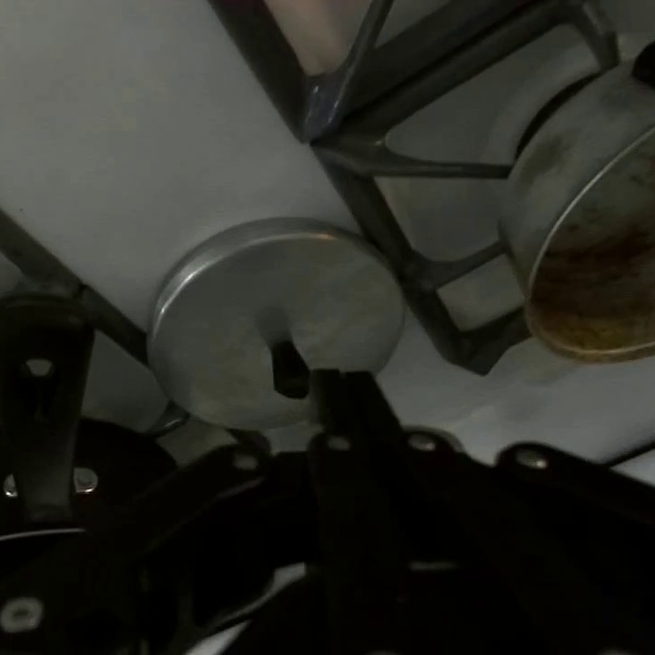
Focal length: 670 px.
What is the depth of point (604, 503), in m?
0.108
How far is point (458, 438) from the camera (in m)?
0.533
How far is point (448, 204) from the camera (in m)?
0.373
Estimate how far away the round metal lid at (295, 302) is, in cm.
39.5
